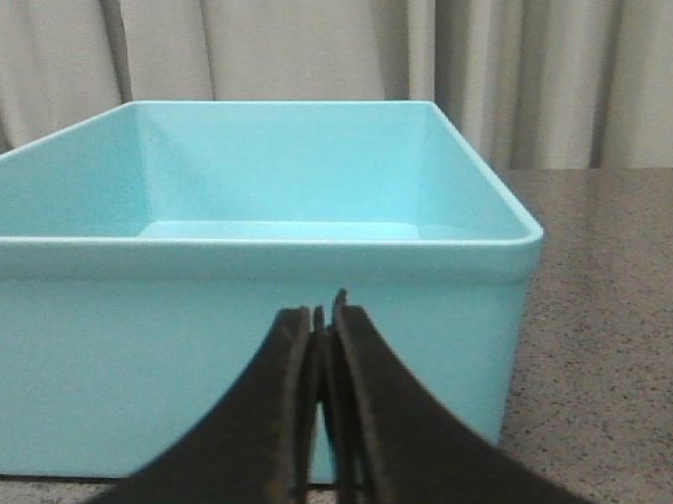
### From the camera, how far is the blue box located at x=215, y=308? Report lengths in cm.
Estimated at 21.1 centimetres.

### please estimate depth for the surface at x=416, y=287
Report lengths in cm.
It's about 20.6 centimetres away.

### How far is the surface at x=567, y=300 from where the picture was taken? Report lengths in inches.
Estimated at 15.5 inches.

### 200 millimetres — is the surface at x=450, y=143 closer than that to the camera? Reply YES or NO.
NO

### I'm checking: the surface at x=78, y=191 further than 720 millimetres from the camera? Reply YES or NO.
NO

